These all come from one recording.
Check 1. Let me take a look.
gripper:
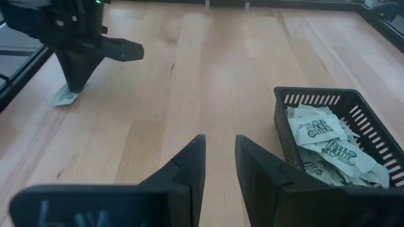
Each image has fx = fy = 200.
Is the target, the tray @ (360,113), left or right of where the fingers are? Right
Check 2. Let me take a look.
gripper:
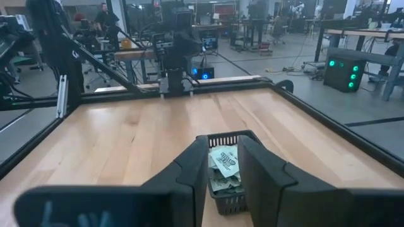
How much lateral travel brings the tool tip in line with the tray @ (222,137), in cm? Right 3 centimeters
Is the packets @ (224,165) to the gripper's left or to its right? Right
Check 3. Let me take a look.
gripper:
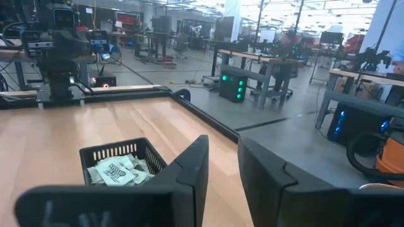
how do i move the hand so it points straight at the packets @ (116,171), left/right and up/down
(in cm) Left 14 centimeters, down 13 centimeters
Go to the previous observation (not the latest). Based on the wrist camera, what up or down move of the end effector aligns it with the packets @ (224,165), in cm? Down 13 centimeters
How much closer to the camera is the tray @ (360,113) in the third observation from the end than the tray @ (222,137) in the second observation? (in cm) 15 centimeters
